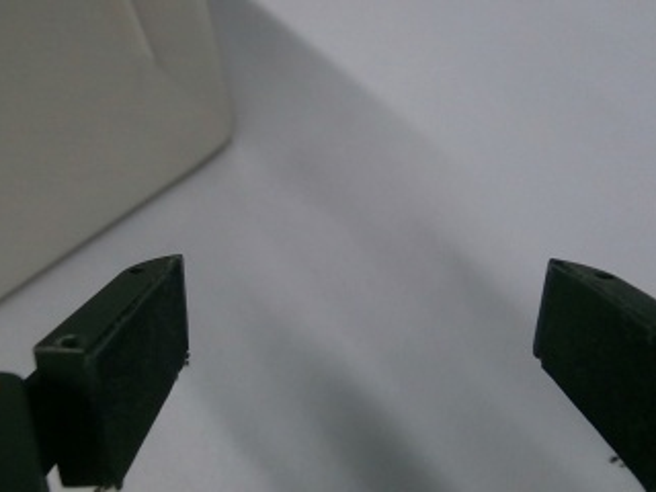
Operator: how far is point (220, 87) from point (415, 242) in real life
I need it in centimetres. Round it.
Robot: 10
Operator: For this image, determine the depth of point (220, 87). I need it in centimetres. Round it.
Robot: 17
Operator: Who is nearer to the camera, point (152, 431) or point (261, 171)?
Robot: point (152, 431)
